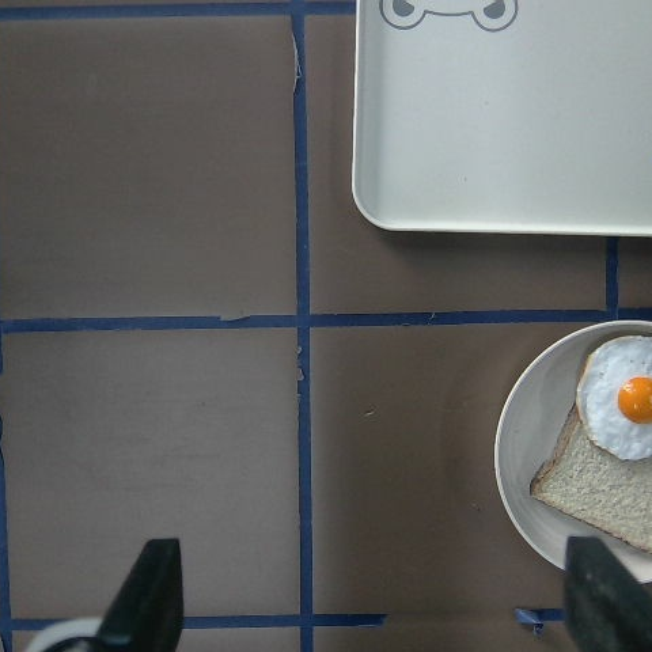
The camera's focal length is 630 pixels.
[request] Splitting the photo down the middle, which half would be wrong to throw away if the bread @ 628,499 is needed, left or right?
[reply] right
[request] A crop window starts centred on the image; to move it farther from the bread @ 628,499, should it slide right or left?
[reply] left
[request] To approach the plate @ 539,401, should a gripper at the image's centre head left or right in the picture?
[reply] right
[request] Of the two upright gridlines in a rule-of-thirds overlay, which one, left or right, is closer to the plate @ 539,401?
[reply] right
